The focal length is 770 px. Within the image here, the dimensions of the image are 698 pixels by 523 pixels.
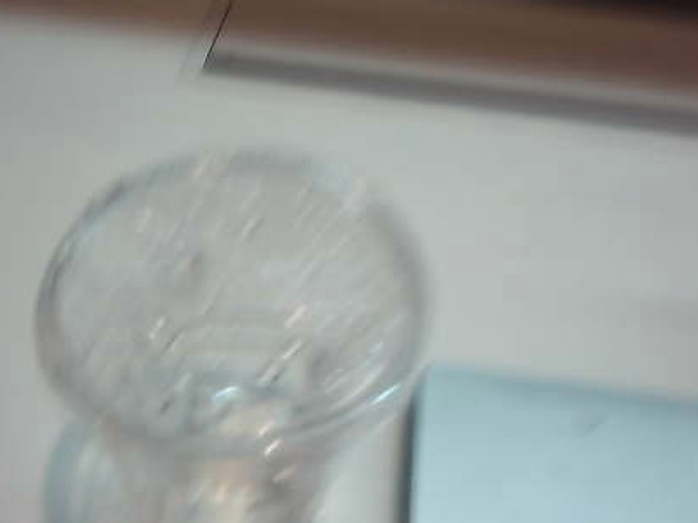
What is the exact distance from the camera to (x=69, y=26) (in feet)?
1.746

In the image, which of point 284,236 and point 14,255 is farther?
point 14,255

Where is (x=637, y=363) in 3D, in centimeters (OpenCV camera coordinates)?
(13.5, 4.8, 37.4)

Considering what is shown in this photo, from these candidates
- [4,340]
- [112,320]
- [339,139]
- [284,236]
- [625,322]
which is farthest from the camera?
[339,139]

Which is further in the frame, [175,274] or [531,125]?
[531,125]

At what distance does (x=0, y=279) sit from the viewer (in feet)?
1.214

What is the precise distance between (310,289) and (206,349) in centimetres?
2.9

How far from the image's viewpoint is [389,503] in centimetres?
31.0

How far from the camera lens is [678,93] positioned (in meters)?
0.537

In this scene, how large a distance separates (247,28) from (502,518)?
389 millimetres

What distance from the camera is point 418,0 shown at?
59.7cm

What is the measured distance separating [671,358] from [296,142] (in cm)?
23.5

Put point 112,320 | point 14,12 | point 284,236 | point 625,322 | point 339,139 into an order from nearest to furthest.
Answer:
point 112,320
point 284,236
point 625,322
point 339,139
point 14,12

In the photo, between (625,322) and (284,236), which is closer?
(284,236)

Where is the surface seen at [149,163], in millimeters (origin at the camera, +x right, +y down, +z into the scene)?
(-114, -56, 441)

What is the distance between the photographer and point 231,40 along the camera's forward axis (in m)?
0.537

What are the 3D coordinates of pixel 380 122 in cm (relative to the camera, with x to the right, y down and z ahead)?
(1.9, -8.6, 48.8)

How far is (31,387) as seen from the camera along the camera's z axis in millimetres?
330

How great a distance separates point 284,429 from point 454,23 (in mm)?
476

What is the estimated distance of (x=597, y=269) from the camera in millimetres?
416

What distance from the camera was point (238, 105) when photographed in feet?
1.598

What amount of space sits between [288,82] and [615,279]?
0.238 m

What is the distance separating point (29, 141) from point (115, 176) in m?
0.061
